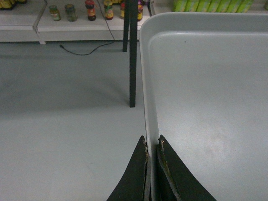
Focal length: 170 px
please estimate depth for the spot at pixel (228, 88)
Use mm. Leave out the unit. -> 130
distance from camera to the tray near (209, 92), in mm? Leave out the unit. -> 127
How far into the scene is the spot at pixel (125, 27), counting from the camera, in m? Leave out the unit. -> 1.164
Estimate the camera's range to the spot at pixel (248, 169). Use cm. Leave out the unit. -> 9.9
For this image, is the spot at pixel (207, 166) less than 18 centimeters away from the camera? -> yes
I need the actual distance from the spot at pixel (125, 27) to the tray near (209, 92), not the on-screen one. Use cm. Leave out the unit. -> 116.7
